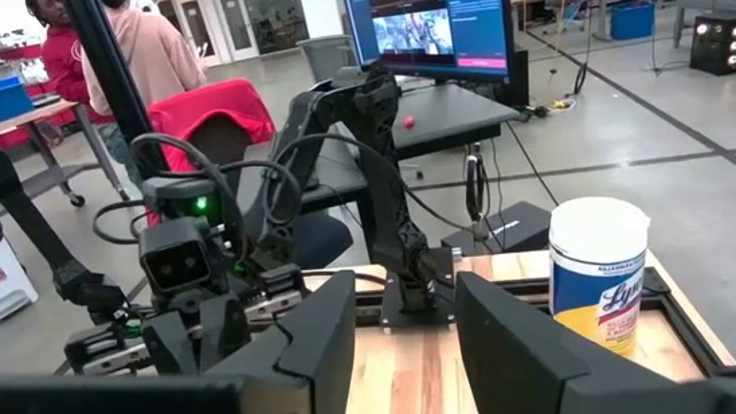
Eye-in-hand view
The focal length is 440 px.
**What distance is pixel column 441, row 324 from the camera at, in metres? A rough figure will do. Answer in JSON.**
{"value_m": 0.7}

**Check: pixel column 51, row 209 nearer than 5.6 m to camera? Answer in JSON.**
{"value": true}

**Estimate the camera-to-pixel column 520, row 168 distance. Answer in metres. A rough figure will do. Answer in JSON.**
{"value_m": 3.2}

